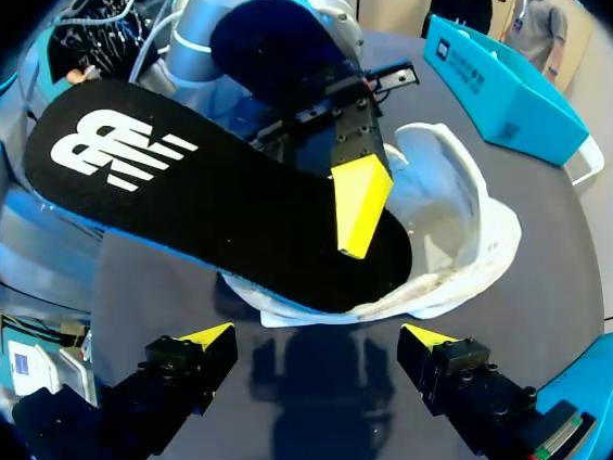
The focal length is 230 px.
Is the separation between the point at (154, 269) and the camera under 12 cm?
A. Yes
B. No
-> B
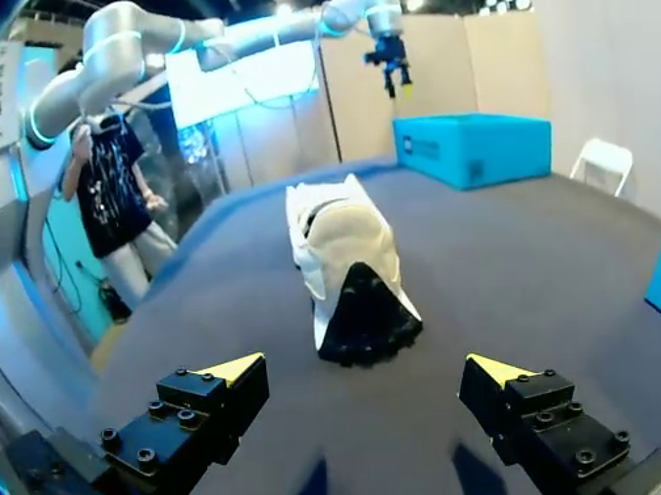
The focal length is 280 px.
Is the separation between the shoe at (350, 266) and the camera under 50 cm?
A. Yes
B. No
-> A
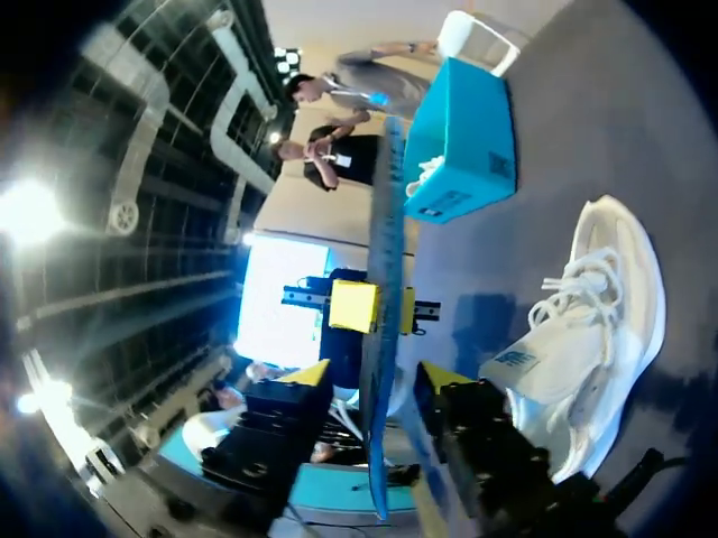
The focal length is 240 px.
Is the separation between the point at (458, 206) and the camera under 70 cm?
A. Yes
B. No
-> A
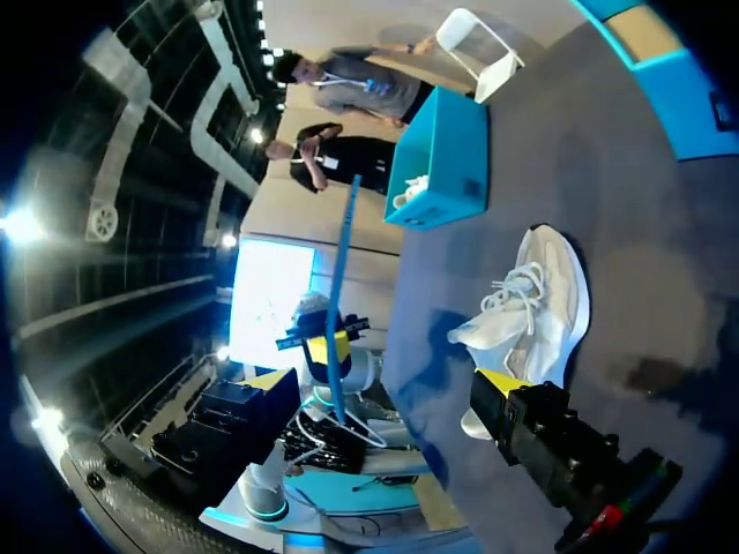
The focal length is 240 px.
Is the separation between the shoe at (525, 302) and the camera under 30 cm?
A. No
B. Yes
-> B
